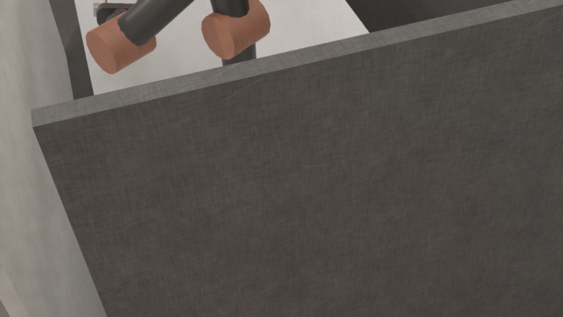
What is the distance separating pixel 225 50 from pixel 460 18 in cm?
70.0

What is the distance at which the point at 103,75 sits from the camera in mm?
1411

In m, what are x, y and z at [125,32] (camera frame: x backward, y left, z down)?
(-1.185, 0.269, -0.218)

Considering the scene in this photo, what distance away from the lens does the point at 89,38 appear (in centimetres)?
120.1

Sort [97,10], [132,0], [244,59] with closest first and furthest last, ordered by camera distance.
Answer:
[244,59], [97,10], [132,0]

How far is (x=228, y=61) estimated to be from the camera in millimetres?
1240

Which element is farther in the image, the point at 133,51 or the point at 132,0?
the point at 132,0

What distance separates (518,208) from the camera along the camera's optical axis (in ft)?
2.444

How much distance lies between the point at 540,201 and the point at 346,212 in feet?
0.791

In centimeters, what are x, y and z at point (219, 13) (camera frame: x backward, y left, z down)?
(-117.7, 10.6, -24.9)

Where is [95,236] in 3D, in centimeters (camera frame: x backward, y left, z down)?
(-56.7, 15.4, 6.4)

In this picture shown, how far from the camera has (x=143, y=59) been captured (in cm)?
144.6

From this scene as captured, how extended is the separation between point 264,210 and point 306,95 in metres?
0.128

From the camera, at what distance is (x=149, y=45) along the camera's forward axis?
48.23 inches

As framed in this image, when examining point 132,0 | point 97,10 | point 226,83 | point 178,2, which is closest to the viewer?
point 226,83

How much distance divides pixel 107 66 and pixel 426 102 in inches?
30.50

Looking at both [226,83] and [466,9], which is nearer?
[226,83]

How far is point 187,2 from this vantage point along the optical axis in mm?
1163

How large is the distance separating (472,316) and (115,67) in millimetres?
718

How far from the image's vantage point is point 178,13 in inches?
46.49

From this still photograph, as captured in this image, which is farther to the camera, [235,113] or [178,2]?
[178,2]

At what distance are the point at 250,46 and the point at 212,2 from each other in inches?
4.17

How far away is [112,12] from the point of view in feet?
4.351
